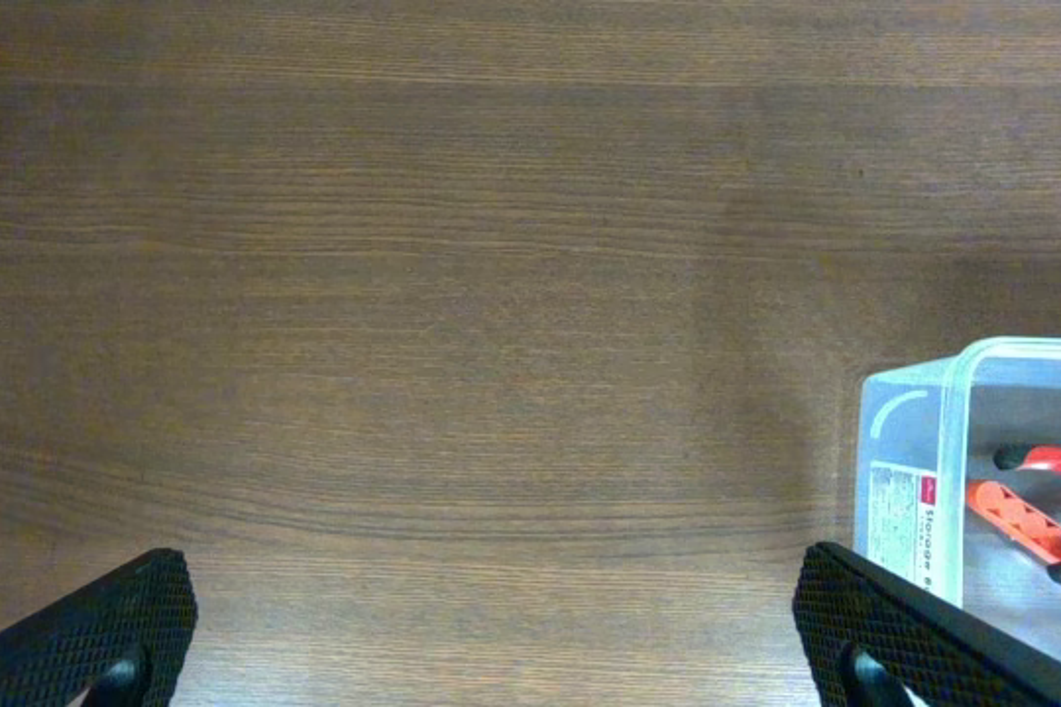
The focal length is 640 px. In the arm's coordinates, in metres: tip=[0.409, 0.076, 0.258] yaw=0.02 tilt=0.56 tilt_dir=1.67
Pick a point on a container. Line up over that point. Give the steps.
Container: at (1028, 391)
Spot straight below the gripper: (522, 461)
Gap right in the image ≈ 0.284 m
Gap up in the image ≈ 0.041 m
Image right, in the arm's axes = (cos(yaw), sin(yaw)) = (cos(0.02), sin(0.02)) = (1.000, 0.020)
Image up, in the arm's axes = (-sin(yaw), cos(yaw)) = (-0.020, 1.000)
Move = gap right · image right + gap up · image up = 0.284 · (1.000, 0.020) + 0.041 · (-0.020, 1.000) = (0.283, 0.047) m
New position = tip + move = (0.409, 0.076) + (0.283, 0.047) = (0.692, 0.123) m
Distance to move = √(0.283² + 0.047²) = 0.287 m
Lined up before the move (within 0.02 m)? 0.287 ≥ 0.02, so no
